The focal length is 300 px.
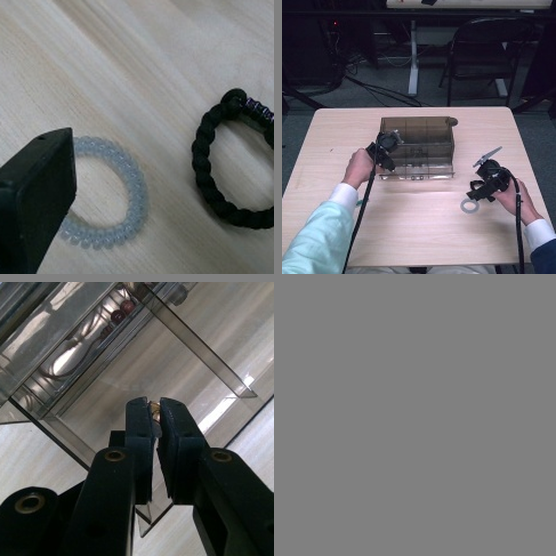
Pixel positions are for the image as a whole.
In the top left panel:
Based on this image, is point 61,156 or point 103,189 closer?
point 61,156

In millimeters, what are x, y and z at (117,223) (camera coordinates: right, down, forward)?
(-9, 40, 139)

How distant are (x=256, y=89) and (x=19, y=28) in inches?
4.89

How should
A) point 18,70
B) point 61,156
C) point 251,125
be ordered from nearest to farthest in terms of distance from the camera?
point 61,156 → point 251,125 → point 18,70

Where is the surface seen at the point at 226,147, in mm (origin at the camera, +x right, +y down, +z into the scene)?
(42, 5, 137)

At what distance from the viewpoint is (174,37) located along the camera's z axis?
0.146 meters

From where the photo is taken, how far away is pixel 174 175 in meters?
0.138

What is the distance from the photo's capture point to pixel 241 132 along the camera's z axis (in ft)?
0.448

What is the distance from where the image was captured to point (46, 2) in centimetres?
15.7

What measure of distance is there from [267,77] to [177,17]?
5.4 centimetres

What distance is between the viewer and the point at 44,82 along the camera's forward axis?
0.151m

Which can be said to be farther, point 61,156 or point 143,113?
point 143,113

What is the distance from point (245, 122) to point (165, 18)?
6.6cm

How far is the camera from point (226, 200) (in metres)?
0.134

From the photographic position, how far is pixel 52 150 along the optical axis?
8.3cm

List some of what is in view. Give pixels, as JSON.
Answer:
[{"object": "black bracelet", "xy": [241, 167]}]

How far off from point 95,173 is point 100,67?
0.052 meters

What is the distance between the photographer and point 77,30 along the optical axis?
153mm
